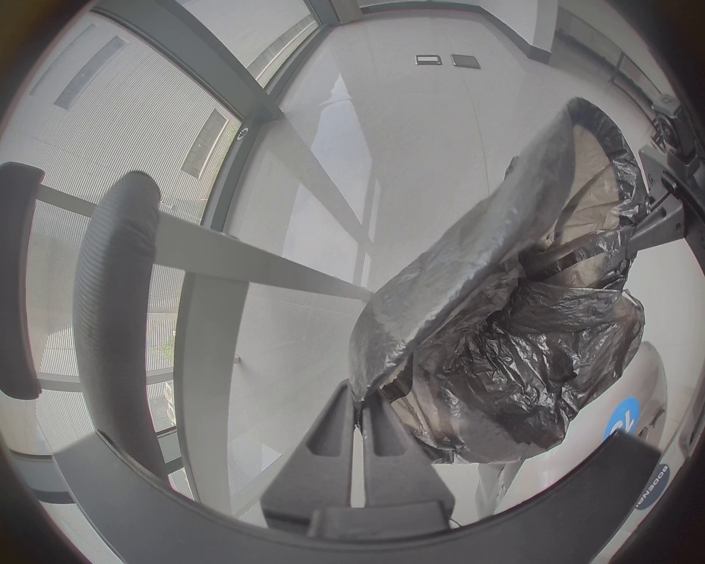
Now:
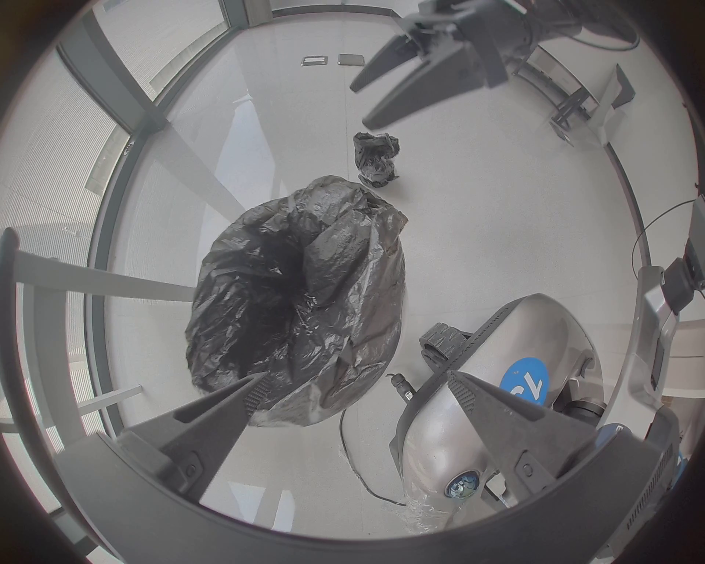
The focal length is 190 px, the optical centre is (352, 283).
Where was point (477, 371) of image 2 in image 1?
[598, 403]
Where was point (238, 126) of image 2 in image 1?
[365, 122]
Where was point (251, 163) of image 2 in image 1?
[387, 162]
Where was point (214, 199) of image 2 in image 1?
[348, 193]
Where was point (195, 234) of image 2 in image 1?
[327, 225]
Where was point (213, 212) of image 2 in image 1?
[347, 205]
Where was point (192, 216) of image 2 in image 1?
[323, 206]
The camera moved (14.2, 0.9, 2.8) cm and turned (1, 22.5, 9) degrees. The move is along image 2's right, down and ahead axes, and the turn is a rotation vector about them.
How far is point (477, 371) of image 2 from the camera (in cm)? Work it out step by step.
Same point in image 1: (598, 403)
Lens distortion: too large to triangulate
Depth by eye ≈ 19.5 cm
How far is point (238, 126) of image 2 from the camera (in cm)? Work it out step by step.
Same point in image 1: (365, 122)
Lens distortion: too large to triangulate
Depth by eye ≈ 46.5 cm
